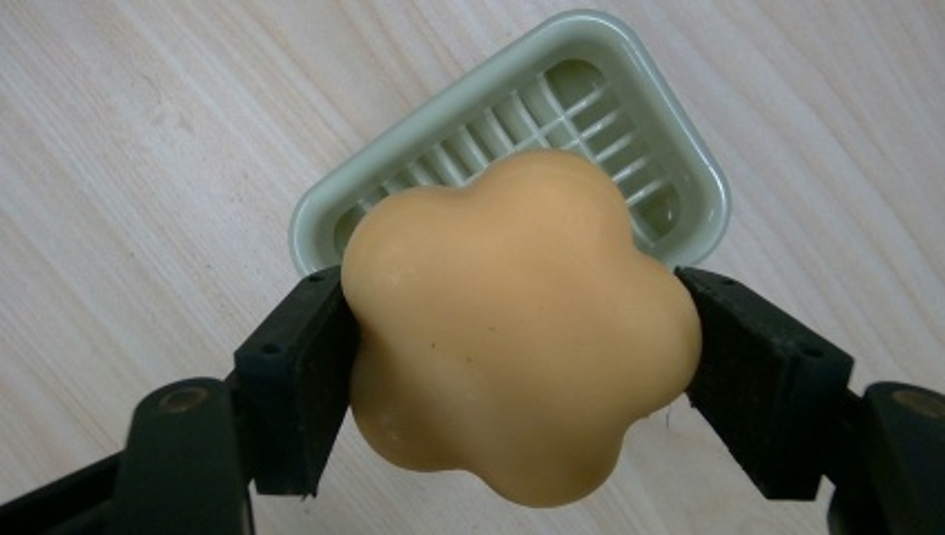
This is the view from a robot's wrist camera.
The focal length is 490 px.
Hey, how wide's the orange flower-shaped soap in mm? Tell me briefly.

For the orange flower-shaped soap, the width is 55 millimetres.

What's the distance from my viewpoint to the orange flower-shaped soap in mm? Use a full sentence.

The orange flower-shaped soap lies at roughly 68 millimetres from the camera.

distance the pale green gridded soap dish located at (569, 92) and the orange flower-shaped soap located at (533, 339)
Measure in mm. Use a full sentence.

The direct distance between the pale green gridded soap dish located at (569, 92) and the orange flower-shaped soap located at (533, 339) works out to 115 millimetres.

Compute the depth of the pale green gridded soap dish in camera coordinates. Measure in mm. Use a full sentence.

The pale green gridded soap dish appears at a camera distance of 158 millimetres.

